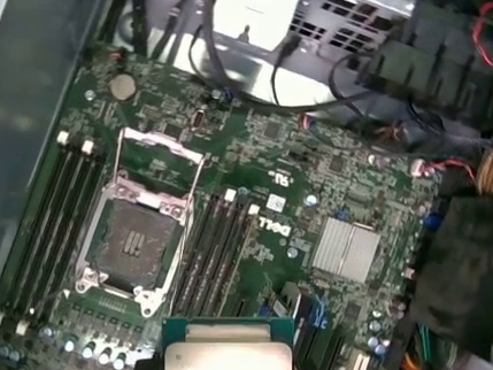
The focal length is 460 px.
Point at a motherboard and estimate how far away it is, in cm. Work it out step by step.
Pixel: (186, 201)
Edges: (24, 216), (390, 338)
Apparent span = sqrt((390 - 24)^2 + (338 - 216)^2) = 386 px
True span: about 30.6 cm
Distance from the camera = focal length * true span / apparent span = 460 * 30.6 / 386 = 36.5 cm
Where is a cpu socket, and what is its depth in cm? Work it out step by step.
Pixel: (132, 246)
Edges: (117, 296), (170, 138)
Apparent span = sqrt((170 - 117)^2 + (296 - 138)^2) = 167 px
True span: about 13.1 cm
Distance from the camera = focal length * true span / apparent span = 460 * 13.1 / 167 = 36.1 cm
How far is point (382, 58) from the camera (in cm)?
29.2
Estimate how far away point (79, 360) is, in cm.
36.0
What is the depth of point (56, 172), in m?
0.359
